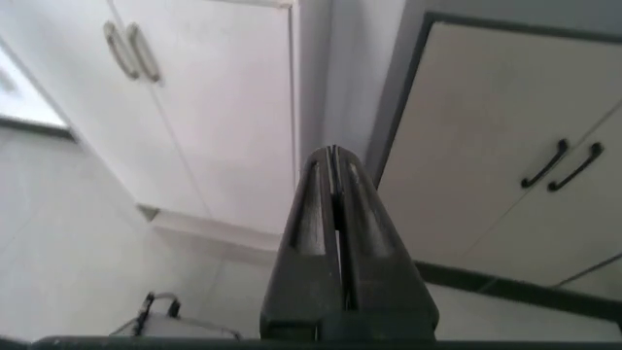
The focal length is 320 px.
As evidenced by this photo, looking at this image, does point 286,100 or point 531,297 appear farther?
point 531,297

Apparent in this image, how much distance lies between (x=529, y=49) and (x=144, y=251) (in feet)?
3.770

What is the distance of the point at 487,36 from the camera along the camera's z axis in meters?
0.437

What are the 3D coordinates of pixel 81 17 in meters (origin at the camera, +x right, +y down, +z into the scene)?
(-0.380, -0.262, 0.530)

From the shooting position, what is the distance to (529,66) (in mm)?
465

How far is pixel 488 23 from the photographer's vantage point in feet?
1.398

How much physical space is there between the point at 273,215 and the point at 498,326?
2.656 feet

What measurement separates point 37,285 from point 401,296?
1.327m

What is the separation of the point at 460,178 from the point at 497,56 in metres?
0.324

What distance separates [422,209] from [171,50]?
701 mm

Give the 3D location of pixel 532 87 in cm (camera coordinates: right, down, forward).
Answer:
(34.6, -13.5, 49.2)

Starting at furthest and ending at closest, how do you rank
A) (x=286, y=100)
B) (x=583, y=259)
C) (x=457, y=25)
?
(x=583, y=259)
(x=286, y=100)
(x=457, y=25)

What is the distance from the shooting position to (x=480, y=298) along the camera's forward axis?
3.479 ft

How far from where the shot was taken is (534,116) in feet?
1.768

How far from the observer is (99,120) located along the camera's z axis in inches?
30.89

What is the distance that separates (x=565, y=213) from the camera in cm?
76.2

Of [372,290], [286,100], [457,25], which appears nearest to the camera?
[372,290]

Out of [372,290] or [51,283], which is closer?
[372,290]

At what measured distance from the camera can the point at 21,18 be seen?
0.555 meters

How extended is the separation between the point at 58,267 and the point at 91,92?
2.240 ft

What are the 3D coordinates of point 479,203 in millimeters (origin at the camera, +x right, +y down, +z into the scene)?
(425, 75, 794)

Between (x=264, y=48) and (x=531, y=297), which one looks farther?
(x=531, y=297)

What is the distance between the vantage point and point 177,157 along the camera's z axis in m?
0.855
